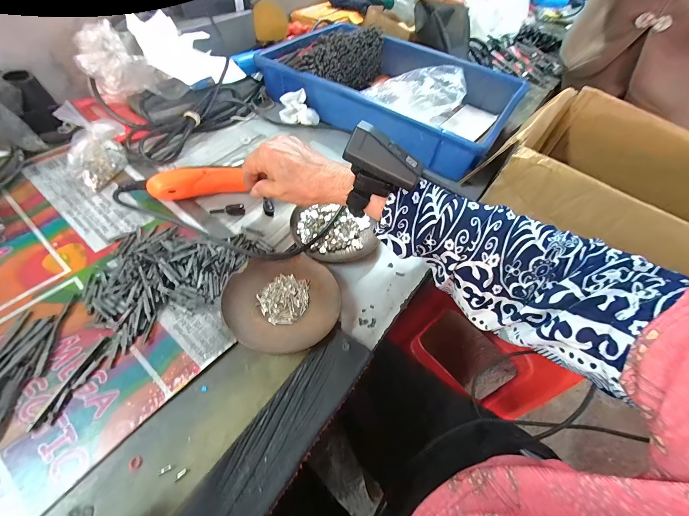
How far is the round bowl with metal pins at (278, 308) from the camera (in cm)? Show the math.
Edge pixels: (220, 304), (341, 304)
Physical size ≈ 12.4 cm
Size in the image = 341 - 220 = 121 px
Focal length ≈ 290 px
Depth = focal length * physical size / size in the image = 290 * 12.4 / 121 = 29.7 cm
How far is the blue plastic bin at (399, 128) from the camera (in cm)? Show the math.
Edge pixels: (255, 54), (499, 135)
Physical size ≈ 47.6 cm
Size in the image = sqrt((499 - 255)^2 + (135 - 54)^2) = 257 px
Depth = focal length * physical size / size in the image = 290 * 47.6 / 257 = 53.7 cm
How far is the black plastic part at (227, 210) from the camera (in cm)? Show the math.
Edge pixels: (210, 210), (245, 210)
Physical size ≈ 4.6 cm
Size in the image = 245 - 210 = 35 px
Depth = focal length * physical size / size in the image = 290 * 4.6 / 35 = 38.1 cm
